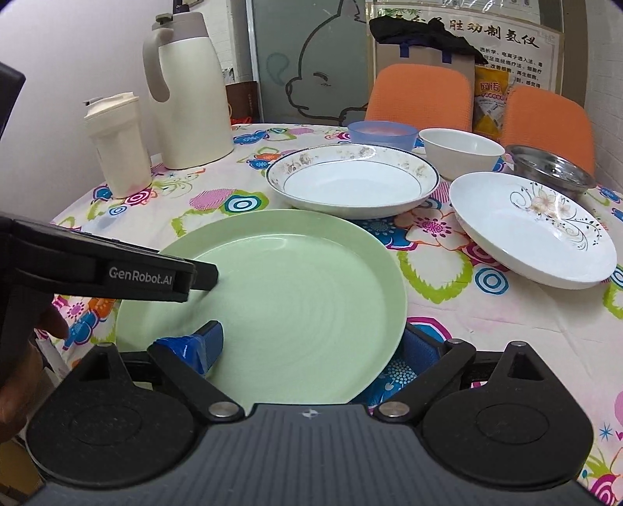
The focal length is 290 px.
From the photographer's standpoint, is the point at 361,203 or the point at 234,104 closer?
the point at 361,203

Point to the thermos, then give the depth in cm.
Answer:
(187, 90), 35.2 cm

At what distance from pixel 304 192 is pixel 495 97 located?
3.882ft

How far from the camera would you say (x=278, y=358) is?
137 mm

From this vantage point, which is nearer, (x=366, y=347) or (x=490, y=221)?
(x=366, y=347)

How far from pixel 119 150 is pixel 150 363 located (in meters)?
0.369

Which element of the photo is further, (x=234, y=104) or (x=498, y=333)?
(x=234, y=104)

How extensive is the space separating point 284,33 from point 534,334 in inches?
70.27

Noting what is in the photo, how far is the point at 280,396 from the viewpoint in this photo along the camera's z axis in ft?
0.392

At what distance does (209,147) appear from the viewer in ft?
1.383

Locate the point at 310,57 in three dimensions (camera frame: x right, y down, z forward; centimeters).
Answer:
(-0.6, -109.1, 135.3)

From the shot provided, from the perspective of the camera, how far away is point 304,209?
221 mm

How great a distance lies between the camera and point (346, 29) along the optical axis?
1.169 m

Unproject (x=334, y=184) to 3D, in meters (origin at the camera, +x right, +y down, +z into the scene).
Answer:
(0.026, -0.079, 0.326)

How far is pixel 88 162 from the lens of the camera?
47.1 cm

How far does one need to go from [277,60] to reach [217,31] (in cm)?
55.2

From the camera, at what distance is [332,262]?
18.8 cm

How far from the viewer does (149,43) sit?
26.4cm
